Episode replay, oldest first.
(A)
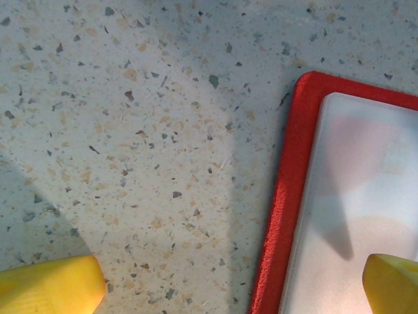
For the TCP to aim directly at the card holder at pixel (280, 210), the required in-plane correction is 0.018 m right and 0.016 m up.
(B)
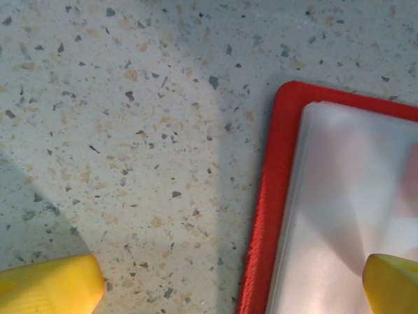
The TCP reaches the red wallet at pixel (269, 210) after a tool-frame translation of 0.015 m right, 0.015 m up and 0.012 m forward.
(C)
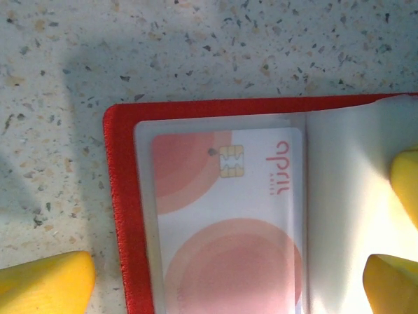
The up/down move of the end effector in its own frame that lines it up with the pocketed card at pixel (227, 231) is 0.006 m up.
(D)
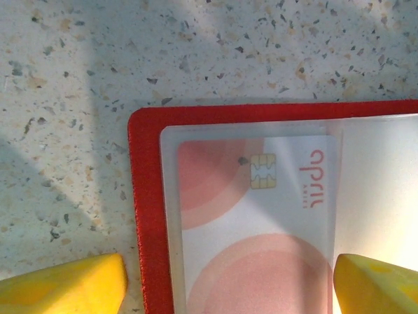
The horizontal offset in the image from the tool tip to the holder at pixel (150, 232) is 0.025 m left.
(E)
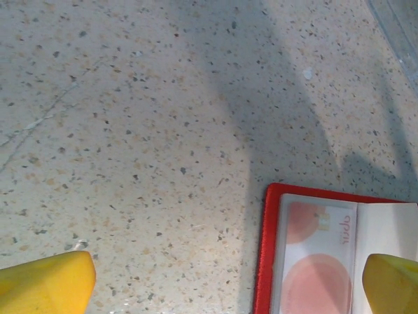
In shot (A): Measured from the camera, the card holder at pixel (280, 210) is 0.096 m away.
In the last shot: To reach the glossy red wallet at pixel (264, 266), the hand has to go right.
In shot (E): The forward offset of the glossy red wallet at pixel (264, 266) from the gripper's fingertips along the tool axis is 0.058 m.
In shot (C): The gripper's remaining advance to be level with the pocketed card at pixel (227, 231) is 0.011 m.
